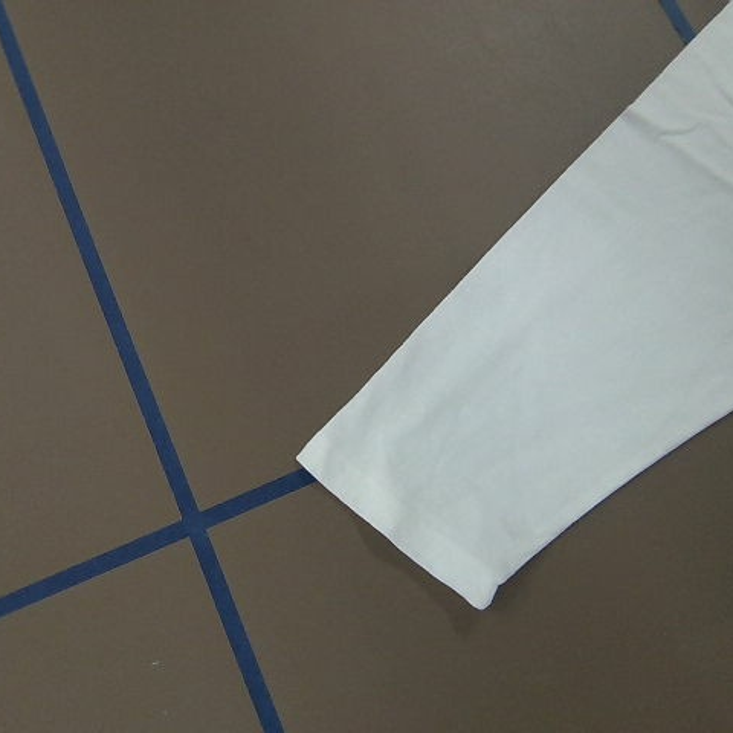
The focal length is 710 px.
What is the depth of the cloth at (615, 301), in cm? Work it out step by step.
Actual size ≈ 16.0 cm
Endpoints: (525, 214), (728, 410)
Apparent size = √((728 - 525)² + (410 - 214)²) = 282 px
Depth = focal length × actual size / apparent size = 710 × 16.0 / 282 = 40.3 cm
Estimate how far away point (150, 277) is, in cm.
42.1
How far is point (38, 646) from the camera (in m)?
0.381
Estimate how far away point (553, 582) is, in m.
0.384
